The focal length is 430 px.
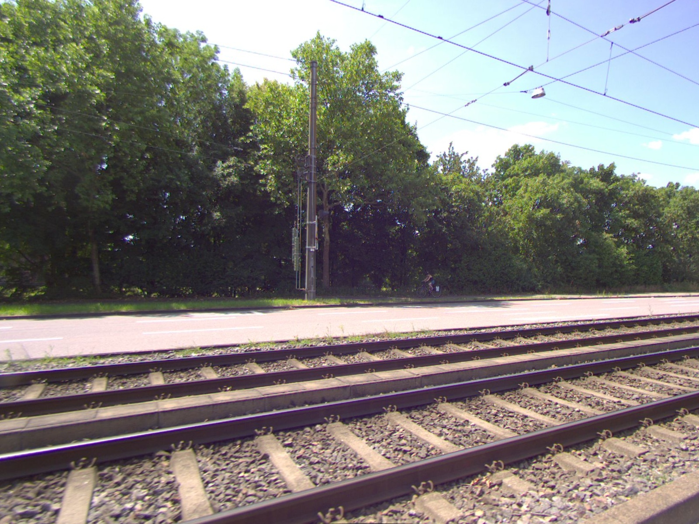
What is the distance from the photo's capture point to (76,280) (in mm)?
22909

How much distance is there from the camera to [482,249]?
30826 millimetres

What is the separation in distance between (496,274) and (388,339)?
25.0 metres

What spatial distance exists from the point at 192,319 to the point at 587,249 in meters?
32.6

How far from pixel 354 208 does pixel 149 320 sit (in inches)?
842

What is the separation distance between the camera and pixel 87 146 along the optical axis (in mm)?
19283

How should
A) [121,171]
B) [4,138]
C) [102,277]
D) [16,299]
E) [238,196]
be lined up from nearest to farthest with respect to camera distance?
[4,138] → [16,299] → [121,171] → [102,277] → [238,196]

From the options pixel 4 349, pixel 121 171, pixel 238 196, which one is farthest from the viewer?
pixel 238 196

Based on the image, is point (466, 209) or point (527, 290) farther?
point (466, 209)

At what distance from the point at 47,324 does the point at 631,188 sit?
42.8 meters

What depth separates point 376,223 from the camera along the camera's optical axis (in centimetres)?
2791

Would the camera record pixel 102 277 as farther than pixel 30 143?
Yes

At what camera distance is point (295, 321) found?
12.0 metres

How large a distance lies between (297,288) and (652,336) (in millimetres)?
20386

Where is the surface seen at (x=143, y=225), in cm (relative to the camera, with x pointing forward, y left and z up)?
(2276, 1057, 182)

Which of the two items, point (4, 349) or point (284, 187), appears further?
point (284, 187)

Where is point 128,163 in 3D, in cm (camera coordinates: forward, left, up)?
(2077, 1028, 444)

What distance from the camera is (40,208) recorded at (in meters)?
22.5

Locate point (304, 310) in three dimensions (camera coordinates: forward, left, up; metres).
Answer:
(15.81, 1.62, -1.70)

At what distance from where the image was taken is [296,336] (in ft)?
27.3

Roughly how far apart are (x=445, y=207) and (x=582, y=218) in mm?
13284

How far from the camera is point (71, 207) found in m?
24.1

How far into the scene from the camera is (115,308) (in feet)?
54.6
